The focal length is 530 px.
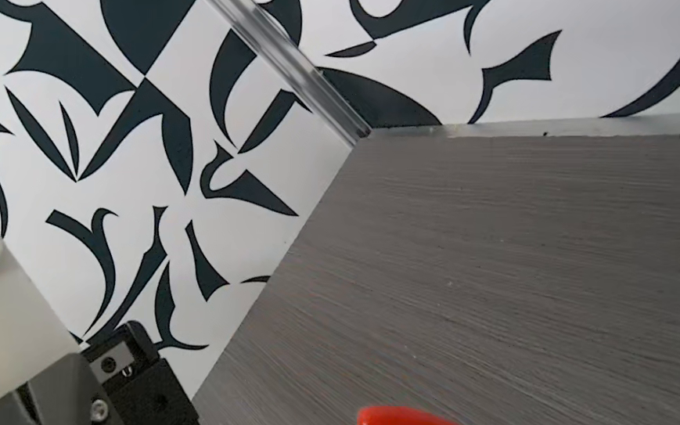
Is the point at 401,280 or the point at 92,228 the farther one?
the point at 92,228

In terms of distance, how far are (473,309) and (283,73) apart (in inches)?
17.11

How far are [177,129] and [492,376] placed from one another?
0.482 meters

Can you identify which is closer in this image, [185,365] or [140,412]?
[140,412]

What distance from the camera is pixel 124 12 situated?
25.74 inches

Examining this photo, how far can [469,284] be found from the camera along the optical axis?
52.4cm

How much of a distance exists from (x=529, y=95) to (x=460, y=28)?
0.094m

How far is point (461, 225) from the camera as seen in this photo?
0.576m

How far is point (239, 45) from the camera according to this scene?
753mm

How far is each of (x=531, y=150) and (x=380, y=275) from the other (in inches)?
6.98

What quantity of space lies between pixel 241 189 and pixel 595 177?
434 millimetres

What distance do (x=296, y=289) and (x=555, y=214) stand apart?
296 mm

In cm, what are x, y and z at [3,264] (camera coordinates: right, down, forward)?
(-11.8, 1.7, 16.0)

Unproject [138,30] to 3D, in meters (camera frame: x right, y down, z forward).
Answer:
(-0.267, -0.229, 0.667)

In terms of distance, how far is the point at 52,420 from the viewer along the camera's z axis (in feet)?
0.428

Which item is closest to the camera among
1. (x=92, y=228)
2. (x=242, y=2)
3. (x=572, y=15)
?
(x=572, y=15)

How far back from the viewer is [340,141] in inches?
34.01

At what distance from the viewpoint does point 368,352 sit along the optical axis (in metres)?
0.549

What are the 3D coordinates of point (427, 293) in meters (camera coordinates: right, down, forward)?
(0.074, 0.074, 0.549)

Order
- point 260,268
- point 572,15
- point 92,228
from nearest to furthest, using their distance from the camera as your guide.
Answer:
point 572,15
point 92,228
point 260,268

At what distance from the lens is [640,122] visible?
0.543m

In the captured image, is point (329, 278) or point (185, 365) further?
point (185, 365)

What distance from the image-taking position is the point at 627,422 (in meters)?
0.387
